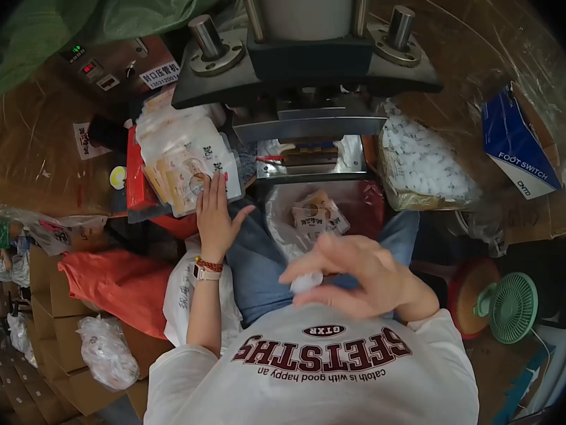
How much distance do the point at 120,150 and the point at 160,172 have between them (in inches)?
10.44

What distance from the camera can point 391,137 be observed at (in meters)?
0.377

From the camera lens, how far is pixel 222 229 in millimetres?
407

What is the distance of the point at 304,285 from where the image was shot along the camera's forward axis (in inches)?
6.14

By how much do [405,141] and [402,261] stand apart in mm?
325

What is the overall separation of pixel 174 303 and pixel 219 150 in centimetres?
39.8

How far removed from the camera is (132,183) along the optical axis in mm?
413

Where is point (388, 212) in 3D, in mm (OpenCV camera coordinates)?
(318, -3, 604)

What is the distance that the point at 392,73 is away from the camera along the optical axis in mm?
139

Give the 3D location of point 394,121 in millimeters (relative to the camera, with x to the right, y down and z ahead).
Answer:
(224, -183, 368)

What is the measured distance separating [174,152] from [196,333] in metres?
0.372

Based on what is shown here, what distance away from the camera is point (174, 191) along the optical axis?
43.0 centimetres

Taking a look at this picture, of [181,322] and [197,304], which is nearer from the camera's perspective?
[197,304]

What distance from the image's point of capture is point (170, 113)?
0.399 metres

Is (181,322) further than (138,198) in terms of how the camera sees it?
Yes

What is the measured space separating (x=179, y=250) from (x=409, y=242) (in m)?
1.147

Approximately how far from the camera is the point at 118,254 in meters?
0.503

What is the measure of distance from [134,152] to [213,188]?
0.237m

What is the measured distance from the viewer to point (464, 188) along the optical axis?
1.019ft

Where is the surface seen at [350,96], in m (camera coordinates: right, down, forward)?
(0.090, -0.154, 0.251)
